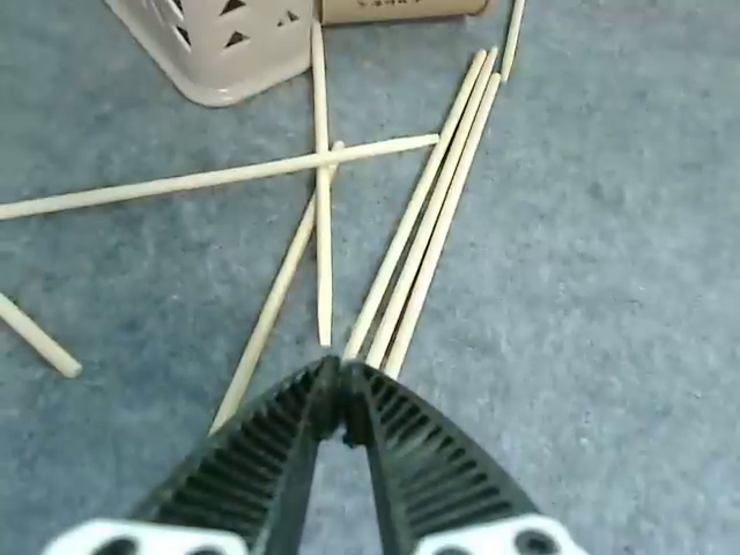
Say the depth of the spot at pixel x=386, y=88.
[A] 953 millimeters [B] 264 millimeters [C] 501 millimeters

[B] 264 millimeters

Work out how far the spot at pixel x=386, y=88 is from the spot at pixel x=550, y=104.
[A] 39 millimeters [B] 58 millimeters [C] 26 millimeters [D] 88 millimeters

[D] 88 millimeters

Ranking the spot at pixel x=296, y=238 and the spot at pixel x=371, y=515 by distance from the camera, which comes out farther?
[A] the spot at pixel x=296, y=238 [B] the spot at pixel x=371, y=515

[A] the spot at pixel x=296, y=238

camera to the spot at pixel x=550, y=104 distance pls
[A] 586 millimeters [B] 1242 millimeters [C] 276 millimeters

[C] 276 millimeters

Of the spot at pixel x=523, y=235 and the spot at pixel x=68, y=246, which sits deeper in the scene?
[A] the spot at pixel x=523, y=235 [B] the spot at pixel x=68, y=246

[A] the spot at pixel x=523, y=235

